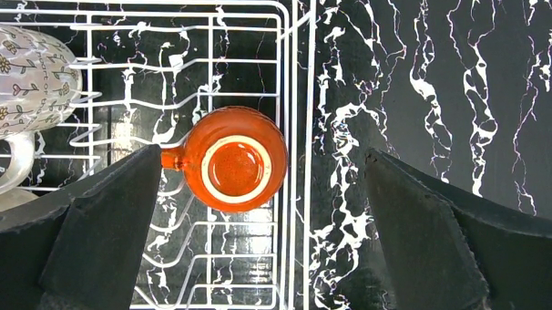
> Let me know the depth of the cream flowered cup located at 25,87. (Unit: m) Just the number.
0.235
> remaining fingertip advance to the dish rack located at 81,0, in m? Just the number.
0.195
> Should you shift left or right to be lined up with the dish rack located at 81,0?
left
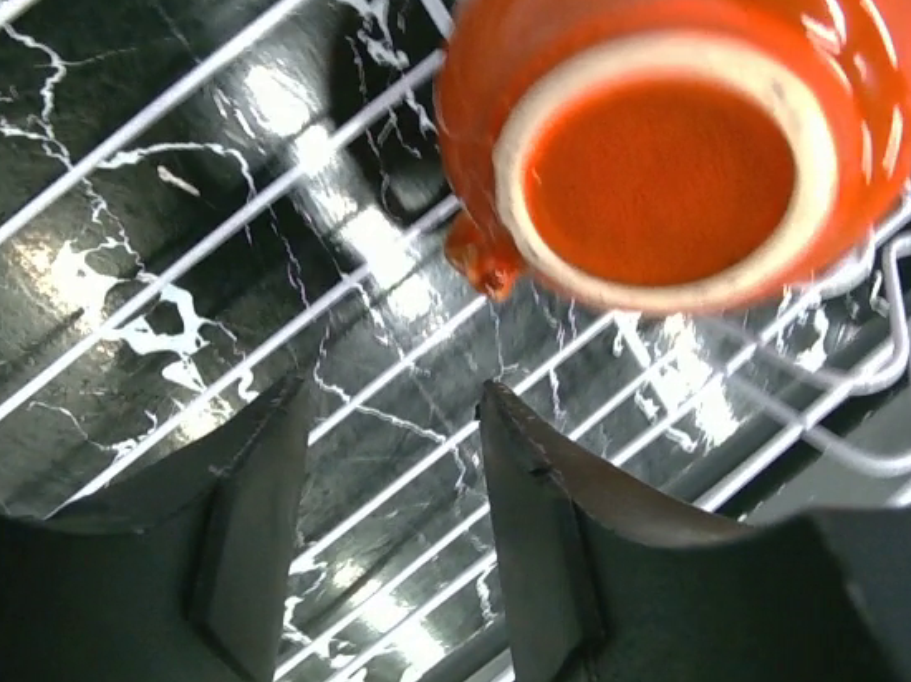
> Let me know the depth of the squat reddish-orange ceramic cup located at 688,88. (Unit: m) Just the number.
0.089
> Should you shift left or right to be lined up with the squat reddish-orange ceramic cup located at 688,88?
right
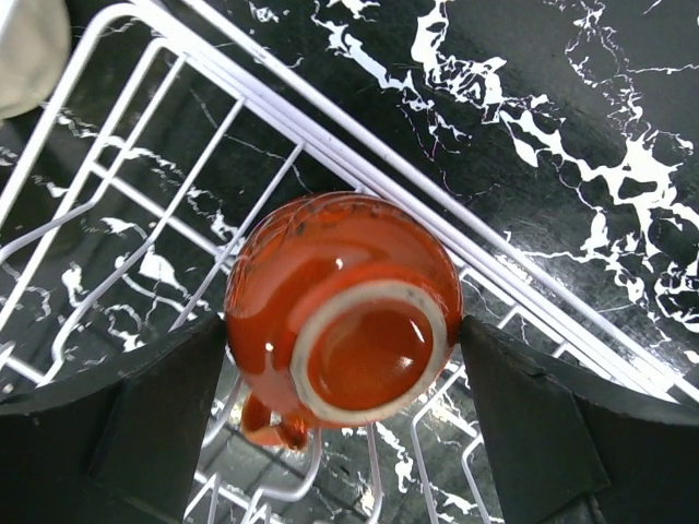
> Let me know the depth of the orange-lined mug located at 343,294. (Unit: m) Just the number.
0.116
